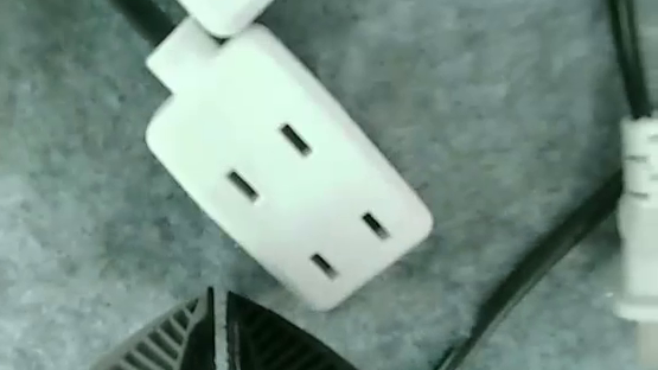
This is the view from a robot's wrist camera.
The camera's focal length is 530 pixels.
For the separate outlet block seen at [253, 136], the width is 3.0 cm.
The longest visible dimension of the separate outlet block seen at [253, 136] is 5.5 cm.
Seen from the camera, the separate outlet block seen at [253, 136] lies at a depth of 9.0 cm.
